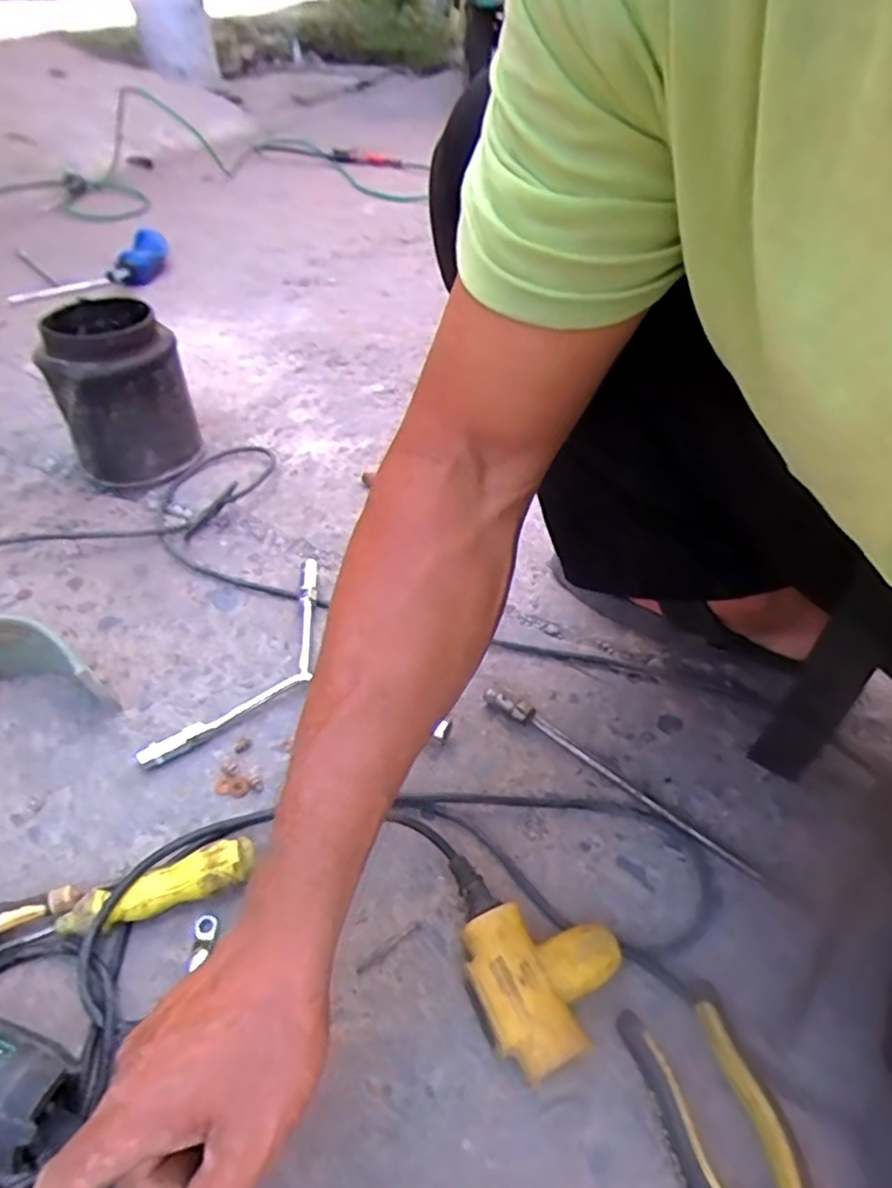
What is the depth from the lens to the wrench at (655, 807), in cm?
49.2
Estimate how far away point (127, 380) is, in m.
0.678
